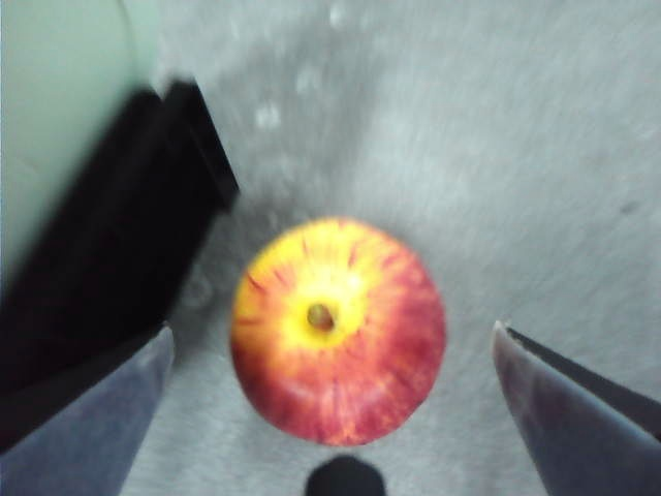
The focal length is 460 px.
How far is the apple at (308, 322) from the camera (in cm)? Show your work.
True size ≈ 6.9 cm
Edge pixels: (233, 299), (440, 364)
Apparent size = √((440 - 233)² + (364 - 299)²) = 217 px
Depth = focal length · true size / apparent size = 460 · 6.9 / 217 = 14.6 cm
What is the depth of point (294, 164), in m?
0.233
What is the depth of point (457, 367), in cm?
19.3
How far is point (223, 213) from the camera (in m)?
0.222
